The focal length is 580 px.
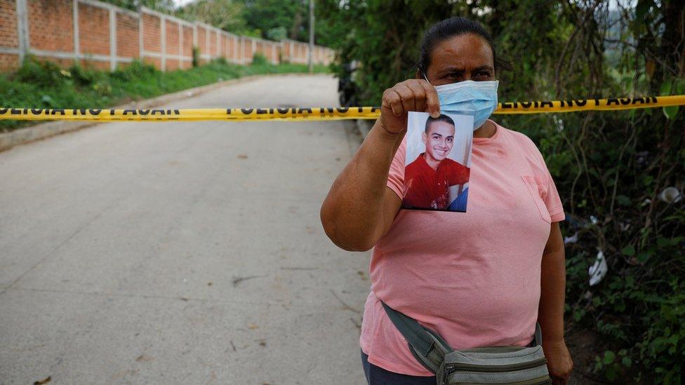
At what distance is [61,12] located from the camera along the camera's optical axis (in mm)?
13977

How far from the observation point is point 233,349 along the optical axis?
3.49 m

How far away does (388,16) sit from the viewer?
8.97 m

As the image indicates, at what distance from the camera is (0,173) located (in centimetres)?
711

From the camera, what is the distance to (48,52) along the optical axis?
44.2 ft

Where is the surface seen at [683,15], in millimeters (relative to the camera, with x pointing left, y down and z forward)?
(-2148, -1117, 3627)

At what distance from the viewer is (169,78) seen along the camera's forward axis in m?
19.6

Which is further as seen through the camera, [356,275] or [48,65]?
[48,65]

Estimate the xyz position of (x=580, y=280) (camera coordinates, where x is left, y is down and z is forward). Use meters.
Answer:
(-1.51, 0.56, 3.67)

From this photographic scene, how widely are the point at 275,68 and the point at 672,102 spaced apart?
117 ft

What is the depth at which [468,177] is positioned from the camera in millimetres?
1366

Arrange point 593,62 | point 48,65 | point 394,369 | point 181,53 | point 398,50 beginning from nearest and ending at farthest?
point 394,369, point 593,62, point 398,50, point 48,65, point 181,53

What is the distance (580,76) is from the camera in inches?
185

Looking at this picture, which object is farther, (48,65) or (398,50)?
(48,65)

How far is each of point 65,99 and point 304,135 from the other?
513 cm

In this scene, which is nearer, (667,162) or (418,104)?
(418,104)

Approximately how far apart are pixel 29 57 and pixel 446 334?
528 inches

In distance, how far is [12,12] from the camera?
1201cm

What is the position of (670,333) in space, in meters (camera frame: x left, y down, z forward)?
(-1.56, 0.67, 2.74)

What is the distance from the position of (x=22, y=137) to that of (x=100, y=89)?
18.1 ft

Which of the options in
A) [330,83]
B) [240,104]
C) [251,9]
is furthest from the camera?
[251,9]

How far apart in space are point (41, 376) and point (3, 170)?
5.08 metres

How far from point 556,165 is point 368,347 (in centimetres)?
305
